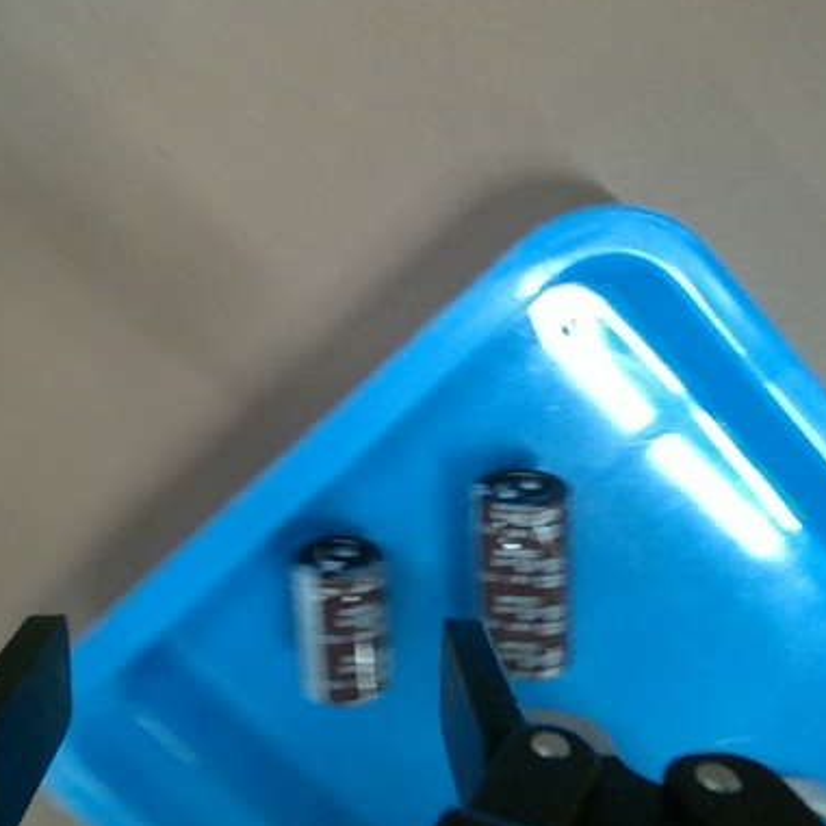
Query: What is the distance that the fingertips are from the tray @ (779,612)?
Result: About 215 millimeters from the tray @ (779,612).
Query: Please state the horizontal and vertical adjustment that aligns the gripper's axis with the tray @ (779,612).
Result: Move 174 millimeters to the right and 35 millimeters down.
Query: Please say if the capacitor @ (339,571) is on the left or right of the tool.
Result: Easy: right.
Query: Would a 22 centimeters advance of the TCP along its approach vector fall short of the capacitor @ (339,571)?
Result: No
